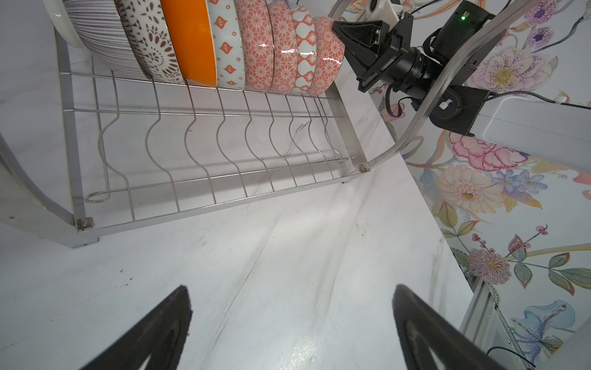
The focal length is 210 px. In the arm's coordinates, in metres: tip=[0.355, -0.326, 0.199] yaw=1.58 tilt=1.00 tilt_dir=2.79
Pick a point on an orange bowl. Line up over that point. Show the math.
Orange bowl: at (185, 13)
Going straight down, the gripper lands at: (212, 291)
Offset right in the picture ≈ -0.083 m
Offset up in the picture ≈ 0.231 m
Picture right, in the arm's axes = (cos(yaw), sin(yaw)) = (cos(1.58), sin(1.58)) = (-0.009, 1.000)
Picture up, in the arm's axes = (-sin(yaw), cos(yaw)) = (-1.000, -0.009)
Move = offset right · picture right + offset up · picture up = -0.083 · (-0.009, 1.000) + 0.231 · (-1.000, -0.009) = (-0.230, -0.085) m
Target = tip + move = (0.355, -0.326) + (-0.230, -0.085) = (0.125, -0.411) m
Distance to move = √((-0.230)² + (-0.085)²) = 0.245 m
Lined up before the move (within 0.02 m)? 0.245 ≥ 0.02, so no
